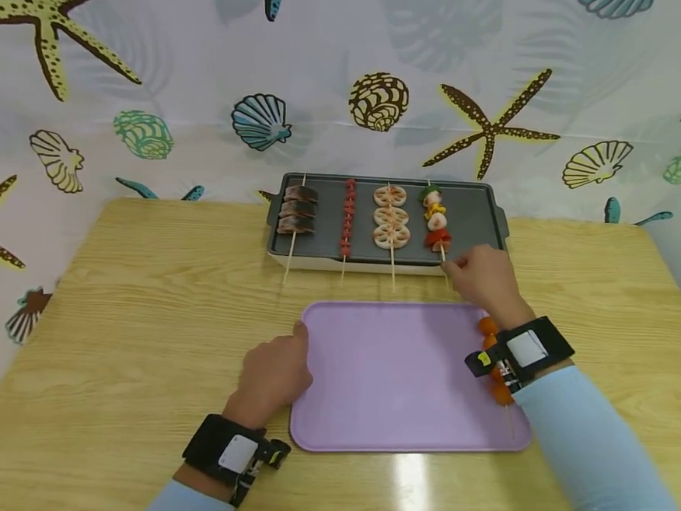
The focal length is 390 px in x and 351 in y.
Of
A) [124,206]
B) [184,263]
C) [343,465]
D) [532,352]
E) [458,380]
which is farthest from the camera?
[124,206]

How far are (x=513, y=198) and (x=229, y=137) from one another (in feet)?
1.610

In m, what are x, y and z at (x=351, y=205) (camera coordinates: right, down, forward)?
(0.018, -0.088, 0.621)

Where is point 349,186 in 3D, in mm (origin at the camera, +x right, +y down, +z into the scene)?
(16, -128, 650)

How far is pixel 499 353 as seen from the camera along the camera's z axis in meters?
0.424

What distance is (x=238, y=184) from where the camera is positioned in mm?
699

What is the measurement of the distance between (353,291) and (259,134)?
0.984 feet

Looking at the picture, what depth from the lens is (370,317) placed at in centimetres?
58.7

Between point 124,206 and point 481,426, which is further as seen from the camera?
point 124,206

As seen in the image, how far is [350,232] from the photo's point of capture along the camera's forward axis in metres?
0.587

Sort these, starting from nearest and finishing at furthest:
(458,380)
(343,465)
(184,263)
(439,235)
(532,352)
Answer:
(532,352) → (343,465) → (458,380) → (439,235) → (184,263)

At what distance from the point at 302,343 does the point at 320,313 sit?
0.104 meters

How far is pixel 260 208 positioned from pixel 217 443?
45.0 centimetres

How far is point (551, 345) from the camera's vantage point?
1.268ft

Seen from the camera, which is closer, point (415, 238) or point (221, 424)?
point (221, 424)

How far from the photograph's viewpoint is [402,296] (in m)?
0.604

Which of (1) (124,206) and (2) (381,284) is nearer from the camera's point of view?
(2) (381,284)

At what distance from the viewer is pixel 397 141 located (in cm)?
59.7

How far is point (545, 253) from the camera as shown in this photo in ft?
2.165

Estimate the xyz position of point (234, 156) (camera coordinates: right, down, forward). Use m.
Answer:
(-0.171, -0.178, 0.641)

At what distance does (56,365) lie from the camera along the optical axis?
0.543m

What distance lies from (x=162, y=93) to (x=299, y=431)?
1.721 feet

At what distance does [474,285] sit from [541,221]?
1.130 ft
